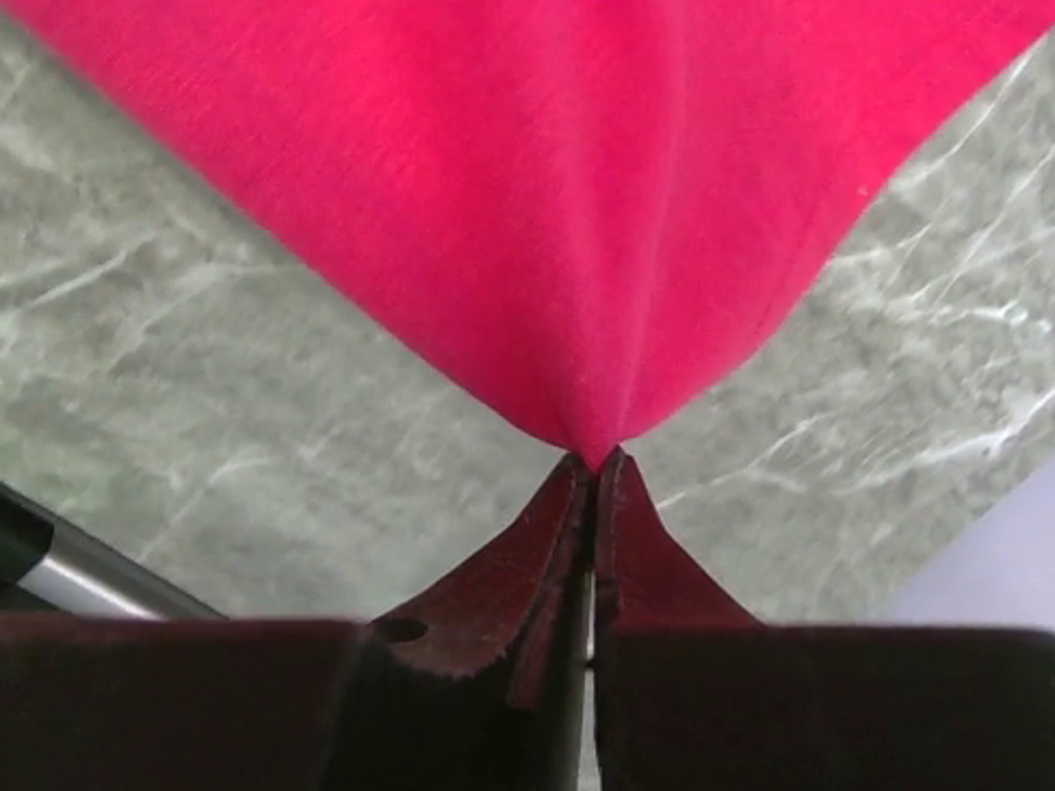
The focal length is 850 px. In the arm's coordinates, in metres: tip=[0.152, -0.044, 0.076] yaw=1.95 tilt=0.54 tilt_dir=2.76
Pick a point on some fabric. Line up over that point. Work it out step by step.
Fabric: pixel (570, 107)
Spot straight below the gripper: (506, 325)
Offset right in the image ≈ 0.022 m
Offset up in the image ≈ 0.046 m
Image right, in the arm's axes = (cos(yaw), sin(yaw)) = (cos(1.95), sin(1.95)) = (-0.370, 0.929)
Image up, in the arm's axes = (-sin(yaw), cos(yaw)) = (-0.929, -0.370)
Move = offset right × image right + offset up × image up = 0.022 × (-0.370, 0.929) + 0.046 × (-0.929, -0.370) = (-0.051, 0.003) m
New position = tip + move = (0.152, -0.044) + (-0.051, 0.003) = (0.101, -0.041) m
Distance to move = √((-0.051)² + 0.003²) = 0.051 m
Already lined up (within 0.02 m)? 0.051 ≥ 0.02, so no
